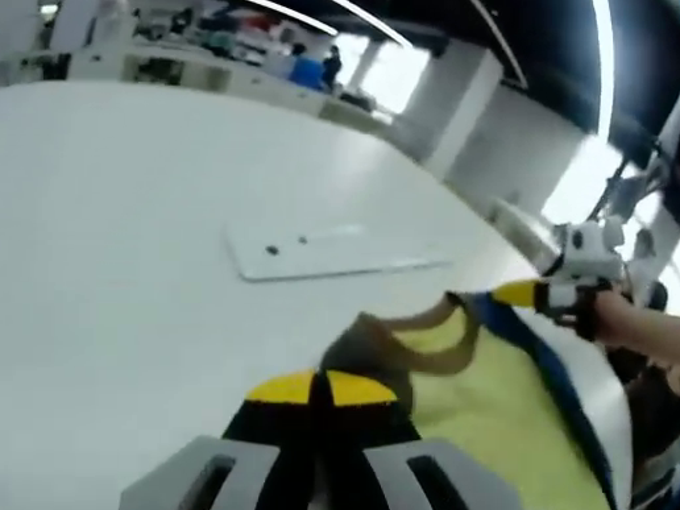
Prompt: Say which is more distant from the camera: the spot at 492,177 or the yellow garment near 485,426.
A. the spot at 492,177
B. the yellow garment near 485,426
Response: A

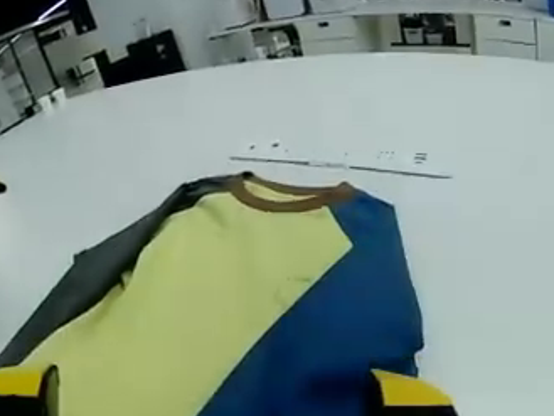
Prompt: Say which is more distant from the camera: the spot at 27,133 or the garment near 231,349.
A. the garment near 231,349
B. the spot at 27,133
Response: B

